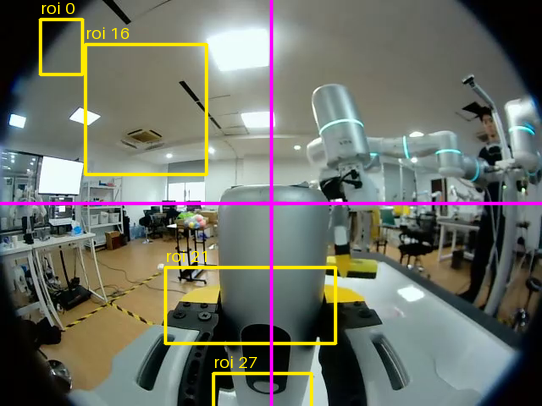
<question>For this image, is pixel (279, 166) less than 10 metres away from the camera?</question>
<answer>Yes</answer>
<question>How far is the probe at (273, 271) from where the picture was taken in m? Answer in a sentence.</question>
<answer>The probe at (273, 271) has a depth from the camera of 0.07 metres.</answer>
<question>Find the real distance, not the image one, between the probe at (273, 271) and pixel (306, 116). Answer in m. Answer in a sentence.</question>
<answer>The segment joining the probe at (273, 271) and pixel (306, 116) has a length of 3.49 metres.</answer>
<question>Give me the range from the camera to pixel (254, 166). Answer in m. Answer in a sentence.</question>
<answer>The z-distance from the camera to pixel (254, 166) is 4.91 metres.</answer>
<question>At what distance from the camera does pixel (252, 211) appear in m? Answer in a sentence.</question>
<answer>Pixel (252, 211) is at a depth of 0.07 metres.</answer>
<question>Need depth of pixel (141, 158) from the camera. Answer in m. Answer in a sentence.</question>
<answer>Judging by eye, pixel (141, 158) is 4.14 metres from the camera.</answer>
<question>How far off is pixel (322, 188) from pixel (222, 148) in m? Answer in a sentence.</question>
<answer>As the crow flies, pixel (222, 148) to pixel (322, 188) is 4.62 metres.</answer>
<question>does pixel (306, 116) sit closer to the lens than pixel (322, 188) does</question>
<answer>No</answer>
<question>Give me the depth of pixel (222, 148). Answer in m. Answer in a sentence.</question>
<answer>The scene depth at pixel (222, 148) is 4.42 metres.</answer>
